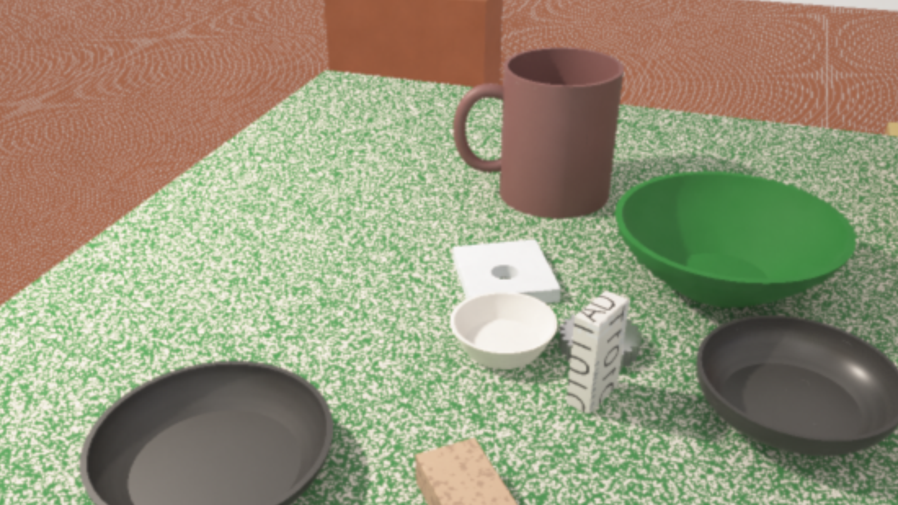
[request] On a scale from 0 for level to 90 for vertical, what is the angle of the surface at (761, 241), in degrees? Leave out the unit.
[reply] 41
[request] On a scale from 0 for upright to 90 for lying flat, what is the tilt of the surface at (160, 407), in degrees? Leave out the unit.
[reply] 42
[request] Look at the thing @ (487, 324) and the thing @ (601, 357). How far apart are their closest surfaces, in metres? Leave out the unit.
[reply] 0.028
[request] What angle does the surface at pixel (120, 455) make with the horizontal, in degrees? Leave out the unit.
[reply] 43
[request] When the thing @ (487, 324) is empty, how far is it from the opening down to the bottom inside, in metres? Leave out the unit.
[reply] 0.015
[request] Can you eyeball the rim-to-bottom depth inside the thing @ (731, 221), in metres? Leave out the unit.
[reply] 0.042
